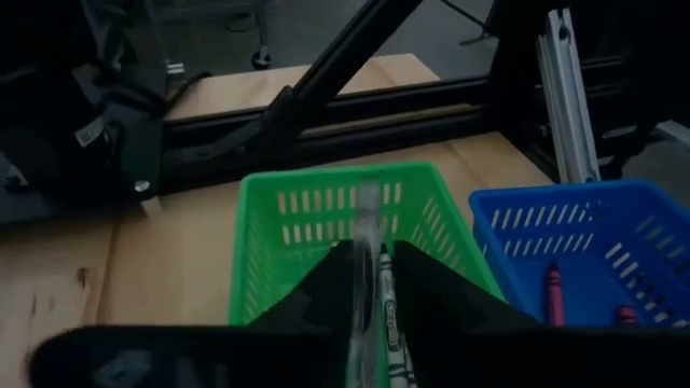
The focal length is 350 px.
Question: Someone sees this photo reflected in a mirror. Which half, left or right, should they look at to find the part of the blue tray at column 607, row 227?
Answer: Left

Question: Sliding the camera sideways to centre the blue tray at column 607, row 227, which way should it move, left or right?
Answer: Right

